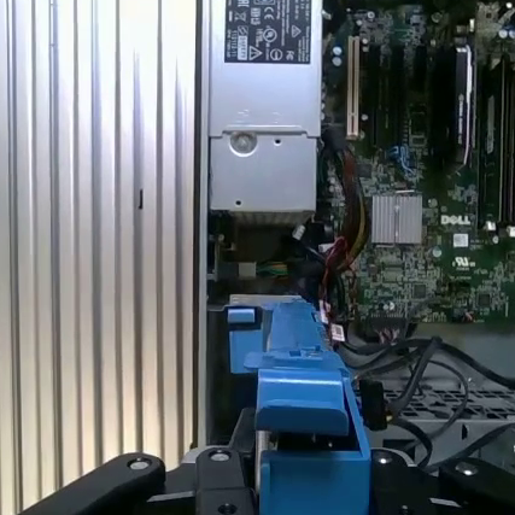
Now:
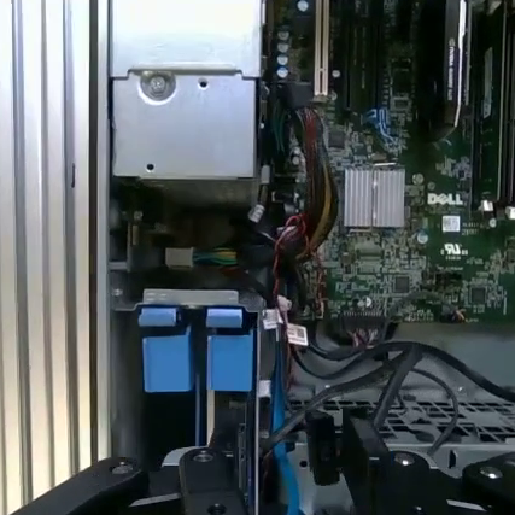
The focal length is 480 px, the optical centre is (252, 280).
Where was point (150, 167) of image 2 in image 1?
[238, 202]
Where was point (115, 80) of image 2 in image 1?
[212, 138]
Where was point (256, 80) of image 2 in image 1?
[317, 138]
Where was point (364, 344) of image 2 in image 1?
[389, 341]
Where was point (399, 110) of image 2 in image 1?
[417, 146]
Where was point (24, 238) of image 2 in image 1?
[100, 252]
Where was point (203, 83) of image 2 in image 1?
[277, 141]
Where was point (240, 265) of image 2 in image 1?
[290, 276]
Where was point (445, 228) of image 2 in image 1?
[456, 244]
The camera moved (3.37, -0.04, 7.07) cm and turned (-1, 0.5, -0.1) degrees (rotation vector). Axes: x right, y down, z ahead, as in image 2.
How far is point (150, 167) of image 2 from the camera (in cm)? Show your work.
Same point in image 1: (238, 202)
Lens distortion: small
Without the rotation = (238, 202) rotated by (1, -0.5, 0.1) degrees = (234, 193)
Parallax in x = 234 - 150 = 84 px
Pixels from centre = 234 - 252 = -18 px
Depth = (focal length × move right - pixels from centre × move ahead) / parallax = (480 × 3.37 - (-18) × 7.07) / 84 = (1617.6 - (-127.26)) / 84 = 1744.86 / 84 = 20.8 cm
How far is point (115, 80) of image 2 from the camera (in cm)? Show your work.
Same point in image 1: (212, 138)
Lens distortion: small
Without the rotation = (212, 138) rotated by (1, -0.5, 0.1) degrees = (208, 129)
Parallax in x = 208 - 115 = 93 px
Pixels from centre = 208 - 252 = -44 px
Depth = (focal length × move right - pixels from centre × move ahead) / parallax = (480 × 3.37 - (-44) × 7.07) / 93 = (1617.6 - (-311.08)) / 93 = 1928.68 / 93 = 20.7 cm
